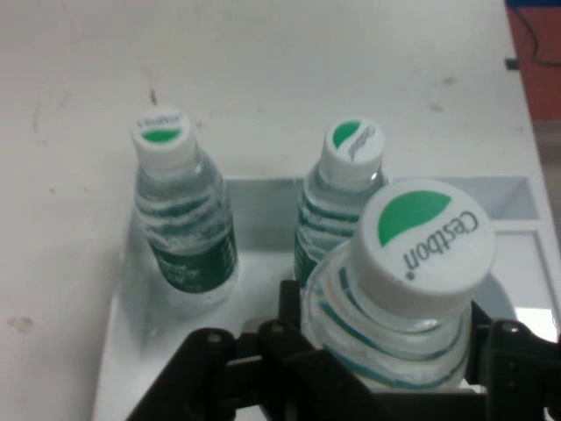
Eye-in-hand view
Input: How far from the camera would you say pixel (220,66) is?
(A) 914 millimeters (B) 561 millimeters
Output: (B) 561 millimeters
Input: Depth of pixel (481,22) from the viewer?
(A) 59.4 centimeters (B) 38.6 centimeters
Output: (A) 59.4 centimeters
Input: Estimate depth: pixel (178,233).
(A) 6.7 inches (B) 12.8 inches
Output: (B) 12.8 inches
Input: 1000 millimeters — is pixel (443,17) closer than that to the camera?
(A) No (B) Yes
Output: (B) Yes
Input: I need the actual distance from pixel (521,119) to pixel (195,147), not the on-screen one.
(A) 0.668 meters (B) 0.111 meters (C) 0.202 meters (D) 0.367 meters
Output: (D) 0.367 meters
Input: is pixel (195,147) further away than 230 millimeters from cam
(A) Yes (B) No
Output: (A) Yes
